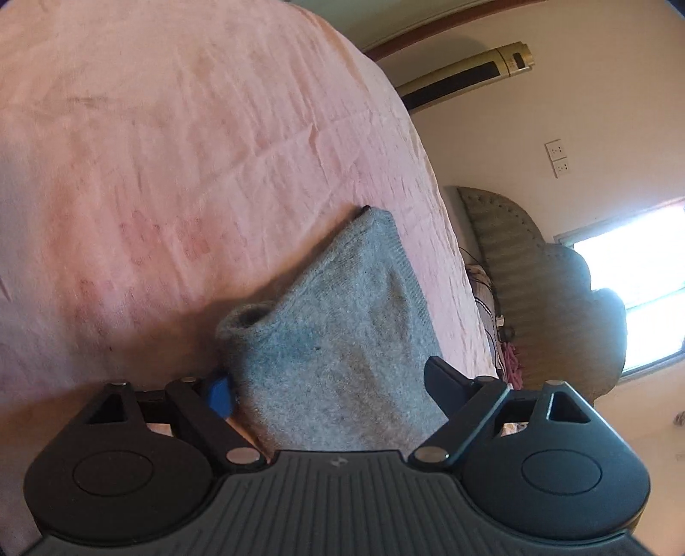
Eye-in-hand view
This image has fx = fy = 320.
### depth from camera for the surface at [426, 83]
(Unit: centimeters) Format: JSON
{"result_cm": 102.9}

### How much distance separates the camera from the surface at [149, 221] in centimeters? Format: JSON
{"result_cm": 11.9}

### Has the surface at [435, 197] got more than 30 centimetres of space between it and the camera? Format: JSON
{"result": true}

### Which object lies further away from the lens, the surface at [405, 64] or the surface at [496, 68]? Format: JSON
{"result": "surface at [405, 64]"}

### Does the surface at [467, 356] or the surface at [273, 205] sit farther from the camera? Format: JSON
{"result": "surface at [467, 356]"}

### distance from the surface at [273, 205] to the surface at [435, 197] in centimeters? Format: JSON
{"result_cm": 57.6}

### Between the surface at [467, 356] and the surface at [496, 68], what's the distance in centimeters? Format: JSON
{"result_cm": 107.5}

